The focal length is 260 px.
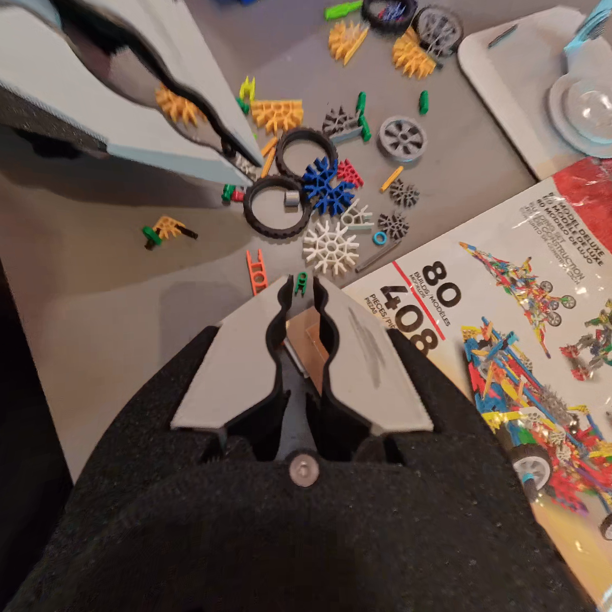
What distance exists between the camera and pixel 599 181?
21.0 cm

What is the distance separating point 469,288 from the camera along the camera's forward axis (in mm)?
175

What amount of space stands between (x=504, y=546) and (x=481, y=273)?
0.578 ft

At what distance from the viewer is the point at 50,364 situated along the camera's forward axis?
14.0cm

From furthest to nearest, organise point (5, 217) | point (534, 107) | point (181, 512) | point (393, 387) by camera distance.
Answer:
point (534, 107), point (5, 217), point (393, 387), point (181, 512)

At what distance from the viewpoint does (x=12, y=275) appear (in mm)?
145

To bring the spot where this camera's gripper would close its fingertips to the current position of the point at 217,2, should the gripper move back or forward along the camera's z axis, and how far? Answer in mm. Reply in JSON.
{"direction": "forward", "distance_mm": 48}

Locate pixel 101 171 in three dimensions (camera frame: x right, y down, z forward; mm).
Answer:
(-130, -86, 163)

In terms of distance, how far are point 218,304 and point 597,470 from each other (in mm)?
264

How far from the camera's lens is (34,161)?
0.520ft

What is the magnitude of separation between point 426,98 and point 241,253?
195 millimetres

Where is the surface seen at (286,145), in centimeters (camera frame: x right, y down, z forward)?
(-1.4, -11.6, 18.5)

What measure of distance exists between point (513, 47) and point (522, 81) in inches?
1.43

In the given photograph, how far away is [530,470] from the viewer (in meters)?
0.156

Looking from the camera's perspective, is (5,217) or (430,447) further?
(5,217)

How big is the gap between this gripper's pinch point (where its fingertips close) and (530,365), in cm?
16.2

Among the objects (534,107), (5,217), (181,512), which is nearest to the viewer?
(181,512)

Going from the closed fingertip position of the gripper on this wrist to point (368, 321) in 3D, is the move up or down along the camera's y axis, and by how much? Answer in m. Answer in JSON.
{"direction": "down", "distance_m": 0.021}

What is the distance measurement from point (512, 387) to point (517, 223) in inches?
4.76

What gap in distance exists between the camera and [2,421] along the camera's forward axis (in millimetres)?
130

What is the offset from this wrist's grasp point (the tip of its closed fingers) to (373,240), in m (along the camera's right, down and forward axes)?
(0.047, -0.032, 0.028)

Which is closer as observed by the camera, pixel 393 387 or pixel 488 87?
pixel 393 387

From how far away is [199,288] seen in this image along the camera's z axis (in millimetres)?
159

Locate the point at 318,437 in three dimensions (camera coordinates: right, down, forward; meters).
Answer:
(0.008, 0.077, 0.150)

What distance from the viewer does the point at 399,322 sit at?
0.157m

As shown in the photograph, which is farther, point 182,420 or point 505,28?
point 505,28

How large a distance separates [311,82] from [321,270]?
15.3 centimetres
